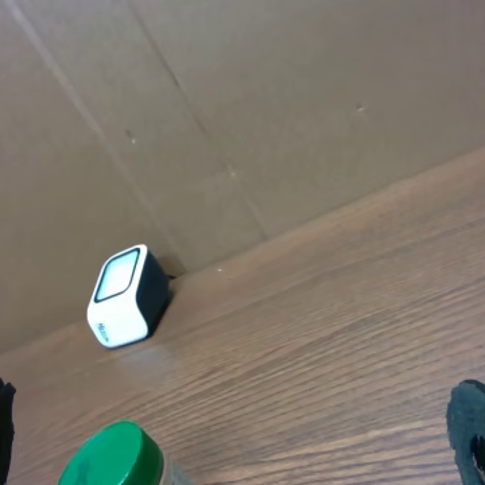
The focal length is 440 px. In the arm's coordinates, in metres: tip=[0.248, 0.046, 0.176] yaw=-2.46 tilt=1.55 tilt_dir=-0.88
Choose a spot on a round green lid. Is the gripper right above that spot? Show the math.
Round green lid: pixel (117, 458)
Where the gripper would land: below the image
Gap right in the image ≈ -0.150 m
Gap up in the image ≈ 0.117 m
Image right, in the arm's axes = (cos(yaw), sin(yaw)) = (cos(-2.46), sin(-2.46)) = (-0.777, -0.630)
Image up, in the arm's axes = (-sin(yaw), cos(yaw)) = (0.630, -0.777)
Move = gap right × image right + gap up × image up = -0.150 × (-0.777, -0.630) + 0.117 × (0.630, -0.777) = (0.190, 0.004) m
Goal = tip + move = (0.248, 0.046) + (0.190, 0.004) = (0.438, 0.050) m
Length of the move = √(0.190² + 0.004²) = 0.190 m
Lined up (within 0.02 m)? 0.190 ≥ 0.02, so no
